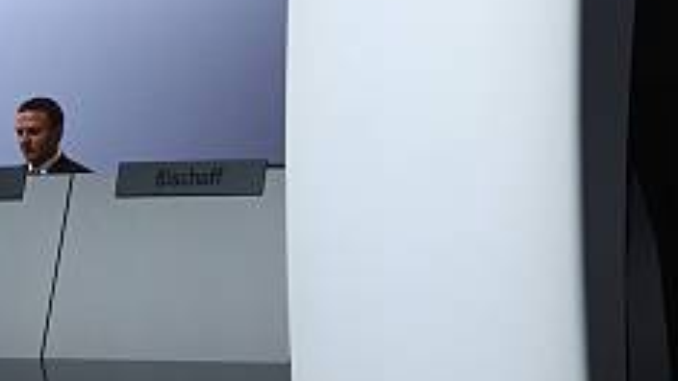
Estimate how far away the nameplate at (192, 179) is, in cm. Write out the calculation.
Edge pixels: (115, 179), (267, 178)
Actual size ≈ 35.3 cm
Apparent size = √((267 - 115)² + (179 - 178)²) = 152 px
Focal length ≈ 2160 px
Depth = focal length · actual size / apparent size = 2160 · 35.3 / 152 = 501.6 cm
